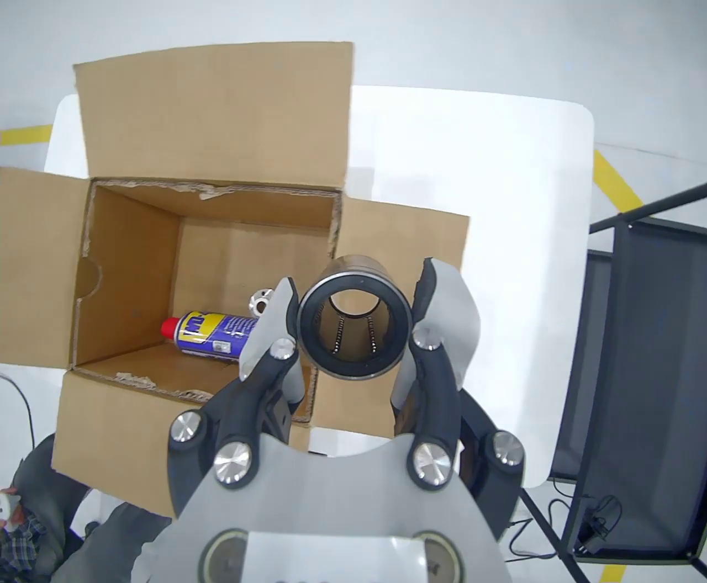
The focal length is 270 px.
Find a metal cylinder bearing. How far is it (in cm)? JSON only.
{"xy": [355, 323], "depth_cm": 14.0}
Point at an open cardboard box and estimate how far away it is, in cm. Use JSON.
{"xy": [212, 115], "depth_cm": 24.5}
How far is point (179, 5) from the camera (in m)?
1.181
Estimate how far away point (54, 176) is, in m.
0.279
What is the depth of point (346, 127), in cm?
23.2
